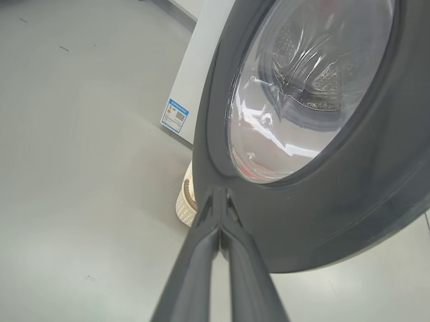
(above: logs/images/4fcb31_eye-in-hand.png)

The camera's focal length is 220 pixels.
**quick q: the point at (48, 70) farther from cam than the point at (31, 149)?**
yep

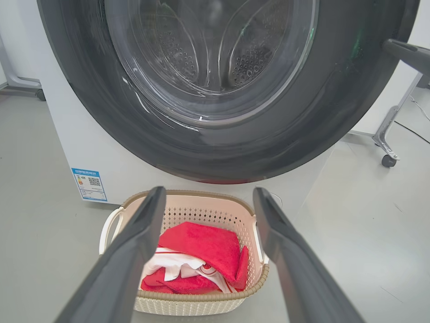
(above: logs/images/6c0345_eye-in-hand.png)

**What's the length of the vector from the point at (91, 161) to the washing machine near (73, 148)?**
1.6 inches

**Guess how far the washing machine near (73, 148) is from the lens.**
16.5 inches

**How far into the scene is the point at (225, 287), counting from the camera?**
12.6 inches

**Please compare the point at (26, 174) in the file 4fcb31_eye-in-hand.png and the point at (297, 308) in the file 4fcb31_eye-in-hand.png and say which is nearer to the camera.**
the point at (26, 174) in the file 4fcb31_eye-in-hand.png

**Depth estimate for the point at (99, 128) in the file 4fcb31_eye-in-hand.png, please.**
20.5 inches

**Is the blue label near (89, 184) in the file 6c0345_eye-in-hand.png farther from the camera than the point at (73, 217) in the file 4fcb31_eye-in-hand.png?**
yep

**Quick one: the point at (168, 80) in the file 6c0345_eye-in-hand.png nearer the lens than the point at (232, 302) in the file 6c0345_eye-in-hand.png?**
nope

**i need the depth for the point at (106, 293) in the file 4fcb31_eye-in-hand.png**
15.0 inches

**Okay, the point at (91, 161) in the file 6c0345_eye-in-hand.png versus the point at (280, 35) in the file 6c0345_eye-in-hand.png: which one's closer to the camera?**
the point at (280, 35) in the file 6c0345_eye-in-hand.png

